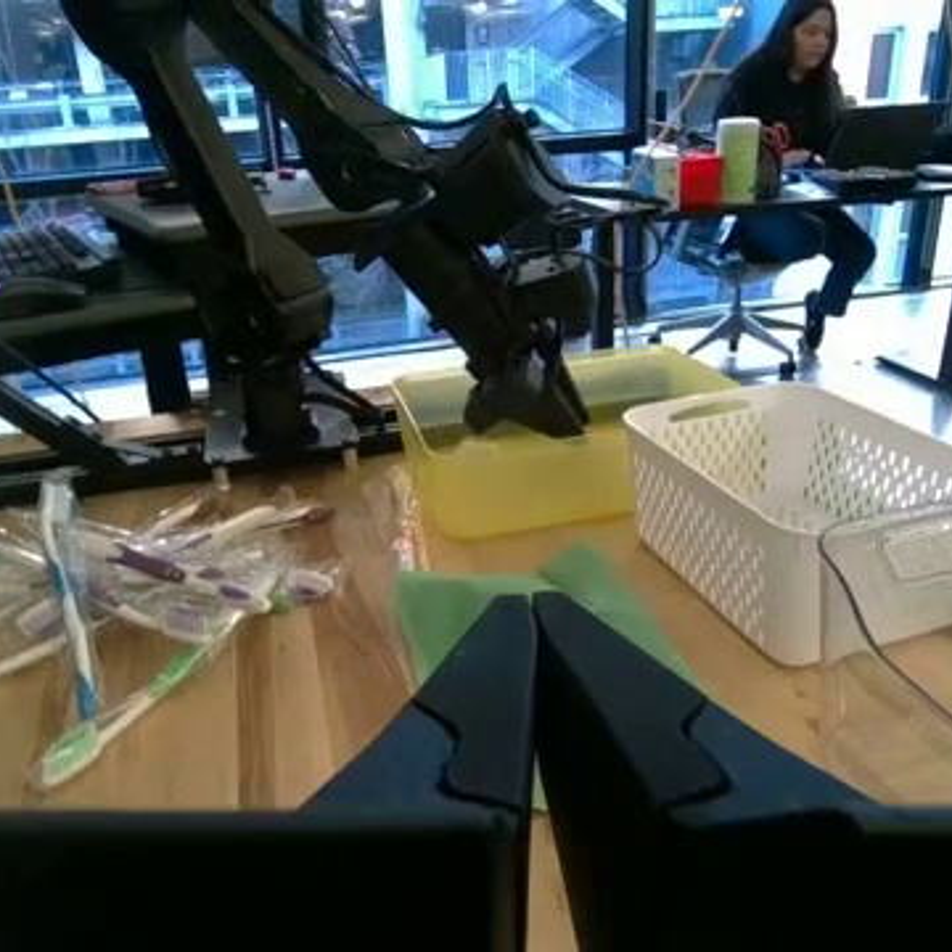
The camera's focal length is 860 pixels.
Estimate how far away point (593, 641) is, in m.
0.088
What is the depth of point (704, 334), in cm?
355.4
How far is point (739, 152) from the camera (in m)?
2.385
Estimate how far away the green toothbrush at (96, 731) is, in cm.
42.4
